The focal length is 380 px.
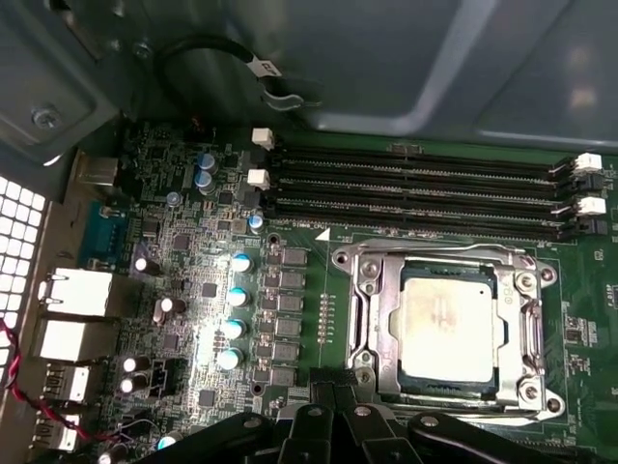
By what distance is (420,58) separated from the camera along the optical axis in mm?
142

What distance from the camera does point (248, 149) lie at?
19.0 centimetres

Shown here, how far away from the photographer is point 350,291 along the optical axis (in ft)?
0.56

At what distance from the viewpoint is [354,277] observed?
0.558ft

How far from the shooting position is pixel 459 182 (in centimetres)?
18.2

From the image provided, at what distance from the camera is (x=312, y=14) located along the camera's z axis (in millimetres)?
127

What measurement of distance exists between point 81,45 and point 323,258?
4.69 inches

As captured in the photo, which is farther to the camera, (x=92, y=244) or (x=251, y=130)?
(x=251, y=130)

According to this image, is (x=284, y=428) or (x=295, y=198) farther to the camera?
(x=295, y=198)

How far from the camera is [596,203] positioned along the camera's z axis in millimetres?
163

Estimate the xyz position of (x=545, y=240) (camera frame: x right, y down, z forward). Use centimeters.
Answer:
(11.0, 0.1, 17.7)

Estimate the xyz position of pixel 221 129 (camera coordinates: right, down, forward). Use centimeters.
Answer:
(-4.4, -5.5, 19.2)

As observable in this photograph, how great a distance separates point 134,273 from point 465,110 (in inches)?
6.54

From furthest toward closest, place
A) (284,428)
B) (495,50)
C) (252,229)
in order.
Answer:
1. (252,229)
2. (495,50)
3. (284,428)

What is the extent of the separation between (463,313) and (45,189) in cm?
17.5

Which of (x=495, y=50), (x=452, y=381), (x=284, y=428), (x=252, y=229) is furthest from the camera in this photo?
(x=252, y=229)

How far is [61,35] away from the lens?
109 mm

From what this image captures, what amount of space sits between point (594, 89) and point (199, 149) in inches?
6.73

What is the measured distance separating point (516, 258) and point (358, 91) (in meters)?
0.10

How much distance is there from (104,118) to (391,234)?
0.13m

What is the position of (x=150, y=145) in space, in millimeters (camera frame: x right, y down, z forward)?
(-80, -46, 190)

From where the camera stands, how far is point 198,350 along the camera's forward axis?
0.17 meters
